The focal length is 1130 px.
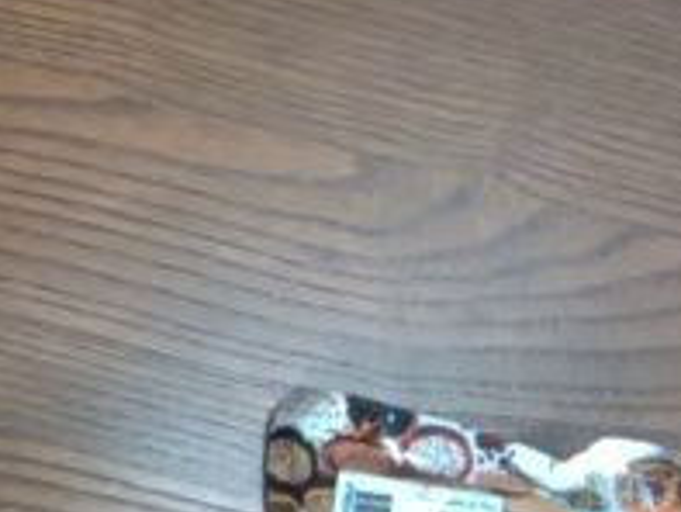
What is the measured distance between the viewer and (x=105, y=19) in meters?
0.387

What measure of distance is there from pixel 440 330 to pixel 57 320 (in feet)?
0.426

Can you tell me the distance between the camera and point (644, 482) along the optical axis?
1.186 feet

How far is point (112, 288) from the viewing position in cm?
37.2

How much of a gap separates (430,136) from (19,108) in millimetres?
141

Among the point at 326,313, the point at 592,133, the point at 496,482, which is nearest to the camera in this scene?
the point at 496,482

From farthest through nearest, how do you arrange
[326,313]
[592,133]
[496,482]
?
1. [592,133]
2. [326,313]
3. [496,482]

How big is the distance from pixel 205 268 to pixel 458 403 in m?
0.096

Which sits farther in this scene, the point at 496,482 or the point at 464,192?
the point at 464,192

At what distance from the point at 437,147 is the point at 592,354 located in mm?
88

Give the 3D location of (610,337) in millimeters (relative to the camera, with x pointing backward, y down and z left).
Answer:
(-416, 29, -88)

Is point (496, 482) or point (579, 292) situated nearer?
point (496, 482)

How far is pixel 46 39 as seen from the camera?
1.248 feet

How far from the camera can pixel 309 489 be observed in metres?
0.364

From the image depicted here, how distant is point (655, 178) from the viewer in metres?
0.430

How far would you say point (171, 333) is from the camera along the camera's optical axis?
0.375m

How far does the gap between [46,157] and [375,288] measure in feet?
0.393

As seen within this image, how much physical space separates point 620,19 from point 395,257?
0.118 m

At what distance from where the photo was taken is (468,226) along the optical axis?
0.409 m

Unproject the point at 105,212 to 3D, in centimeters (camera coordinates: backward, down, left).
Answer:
(-37.6, -1.5, 7.9)

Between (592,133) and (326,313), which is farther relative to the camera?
(592,133)

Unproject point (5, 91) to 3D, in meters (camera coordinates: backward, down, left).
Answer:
(-0.373, -0.057, 0.113)

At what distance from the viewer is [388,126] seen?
0.407m
